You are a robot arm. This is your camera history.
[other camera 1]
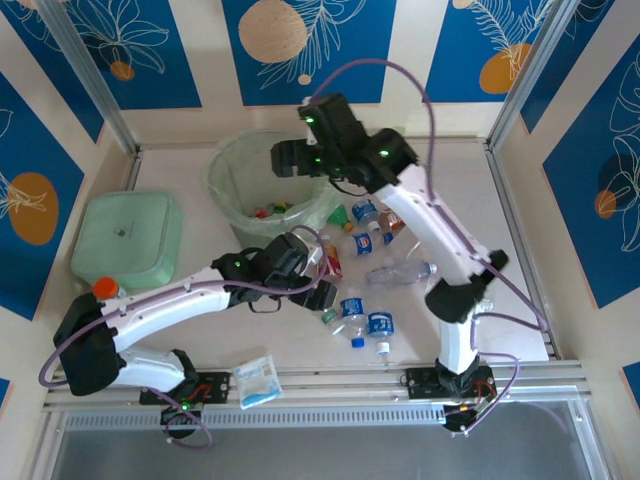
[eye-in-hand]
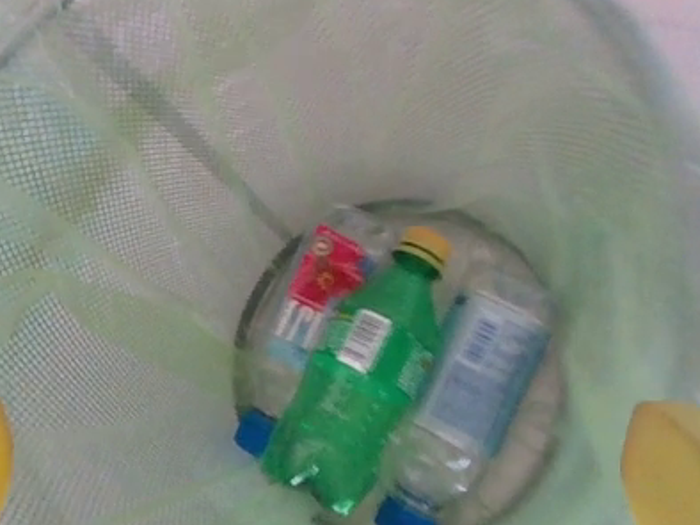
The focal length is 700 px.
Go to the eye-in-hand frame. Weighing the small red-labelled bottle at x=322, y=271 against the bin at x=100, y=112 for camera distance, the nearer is the bin.
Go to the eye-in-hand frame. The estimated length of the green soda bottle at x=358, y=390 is 15.1 cm.
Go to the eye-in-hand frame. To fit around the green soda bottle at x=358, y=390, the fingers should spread 6.0 cm.
